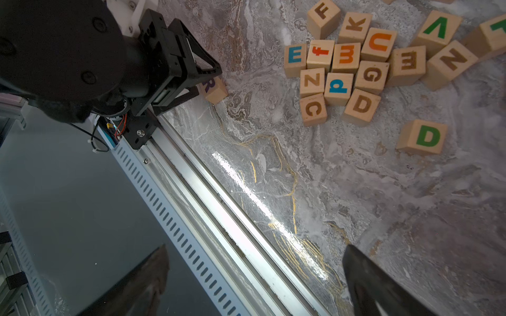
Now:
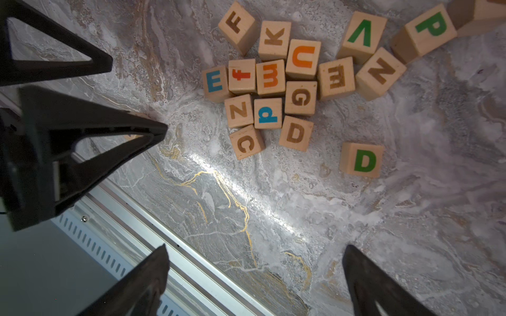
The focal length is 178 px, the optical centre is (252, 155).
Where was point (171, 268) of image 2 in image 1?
[211, 221]
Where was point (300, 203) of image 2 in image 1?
[351, 177]
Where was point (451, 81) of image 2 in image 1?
out of view
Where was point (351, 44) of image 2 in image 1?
[426, 35]
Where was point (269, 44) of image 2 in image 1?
[350, 29]
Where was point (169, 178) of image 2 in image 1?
[229, 137]
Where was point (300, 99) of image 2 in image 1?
[372, 75]
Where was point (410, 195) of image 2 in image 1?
[468, 185]
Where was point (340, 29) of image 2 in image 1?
[412, 29]
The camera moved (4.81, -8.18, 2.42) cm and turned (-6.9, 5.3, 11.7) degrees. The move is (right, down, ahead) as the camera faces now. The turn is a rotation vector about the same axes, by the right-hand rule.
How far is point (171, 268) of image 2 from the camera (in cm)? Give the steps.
Same point in image 1: (211, 221)
Lens distortion: small, but non-square pixels can throw off triangulation
Depth ≈ 27.0 cm
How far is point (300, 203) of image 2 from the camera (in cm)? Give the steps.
Same point in image 1: (351, 177)
Lens distortion: small
With the camera's turn undone = (351, 177) rotated by (6.9, -5.3, -11.7) degrees = (331, 137)
Parallax in y = 137 - 203 = -66 px
Pixels from centre = 137 - 155 = -18 px
Depth = (focal length * move down - pixels from centre * move ahead) / parallax = (178 * (-8.18) - (-18) * 2.42) / (-66) = (-1456.04 - (-43.56)) / (-66) = -1412.48 / (-66) = 21.4 cm
